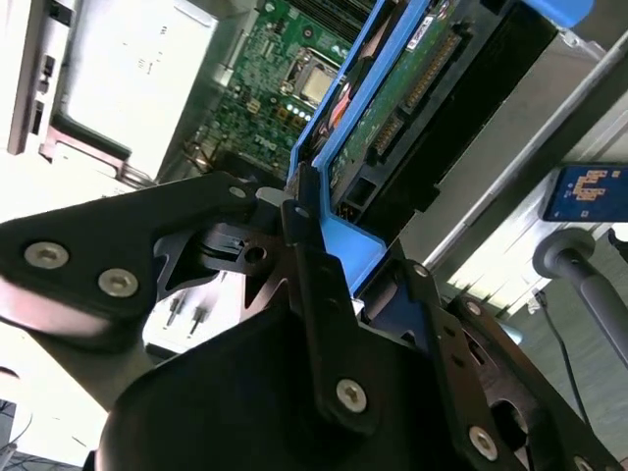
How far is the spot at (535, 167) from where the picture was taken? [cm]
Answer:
It's 28.8 cm away.
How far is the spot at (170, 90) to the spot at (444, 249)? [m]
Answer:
Somewhere around 0.249 m.
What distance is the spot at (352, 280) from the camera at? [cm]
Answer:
13.7 cm from the camera.
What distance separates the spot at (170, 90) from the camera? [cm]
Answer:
I'd estimate 27.4 cm.
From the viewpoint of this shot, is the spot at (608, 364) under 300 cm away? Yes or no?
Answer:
yes
